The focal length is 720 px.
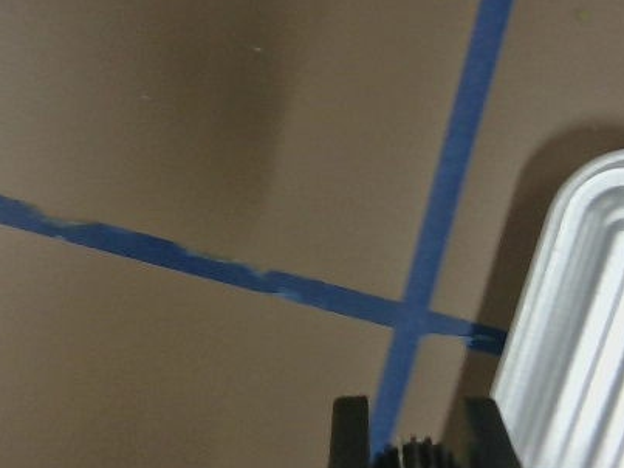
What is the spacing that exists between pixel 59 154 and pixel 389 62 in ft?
0.38

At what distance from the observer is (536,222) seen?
9.19 inches

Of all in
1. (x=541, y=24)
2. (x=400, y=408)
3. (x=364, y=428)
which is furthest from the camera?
(x=400, y=408)

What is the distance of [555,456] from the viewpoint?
0.26 m

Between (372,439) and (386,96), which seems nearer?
(386,96)

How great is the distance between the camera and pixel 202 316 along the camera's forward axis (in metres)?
0.26

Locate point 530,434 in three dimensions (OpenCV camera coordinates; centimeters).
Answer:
(7.8, 7.2, 25.6)

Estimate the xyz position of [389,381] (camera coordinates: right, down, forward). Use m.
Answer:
(0.028, 0.052, 0.258)

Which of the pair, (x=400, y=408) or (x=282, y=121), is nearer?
(x=282, y=121)

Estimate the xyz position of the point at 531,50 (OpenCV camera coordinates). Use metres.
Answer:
(0.069, -0.058, 0.217)

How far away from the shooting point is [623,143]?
0.22 meters

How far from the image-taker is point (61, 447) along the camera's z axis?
0.28m

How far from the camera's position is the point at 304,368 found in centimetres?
26.0

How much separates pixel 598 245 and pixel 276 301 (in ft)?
0.36

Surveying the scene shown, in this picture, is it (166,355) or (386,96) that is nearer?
(386,96)

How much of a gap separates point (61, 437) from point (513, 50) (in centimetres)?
21.5

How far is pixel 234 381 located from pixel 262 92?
10.5 cm

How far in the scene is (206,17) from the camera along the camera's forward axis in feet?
0.74

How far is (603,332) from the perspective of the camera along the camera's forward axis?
0.793 ft

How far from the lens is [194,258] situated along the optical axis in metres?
0.25

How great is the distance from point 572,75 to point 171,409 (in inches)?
7.22

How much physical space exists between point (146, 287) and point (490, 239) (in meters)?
0.12

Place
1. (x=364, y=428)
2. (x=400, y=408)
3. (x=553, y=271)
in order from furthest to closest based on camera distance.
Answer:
(x=400, y=408), (x=553, y=271), (x=364, y=428)
